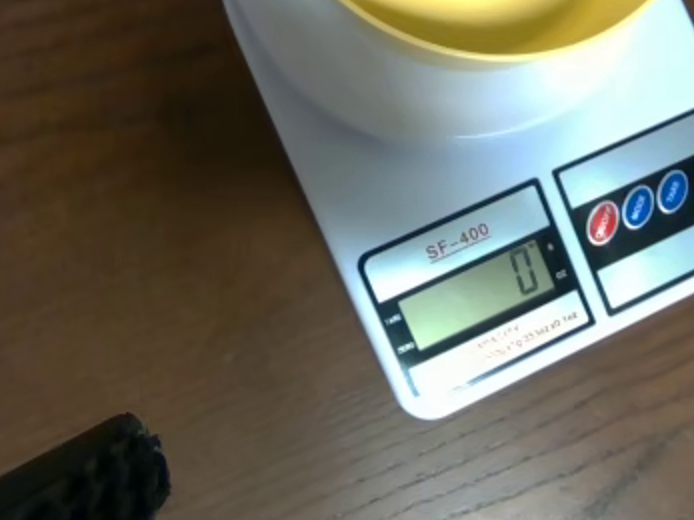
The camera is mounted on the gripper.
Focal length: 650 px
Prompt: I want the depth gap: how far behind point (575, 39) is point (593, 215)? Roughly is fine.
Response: 52 mm

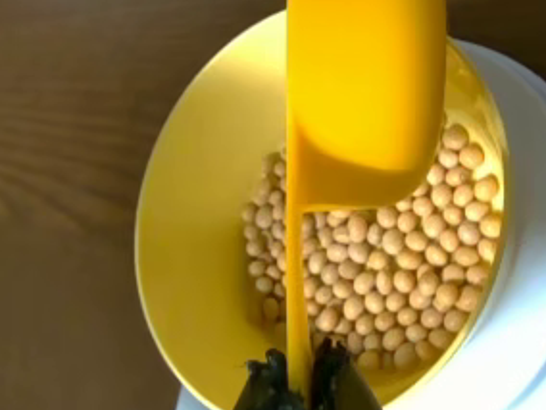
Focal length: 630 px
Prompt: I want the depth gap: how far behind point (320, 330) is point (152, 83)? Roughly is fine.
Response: 158 mm

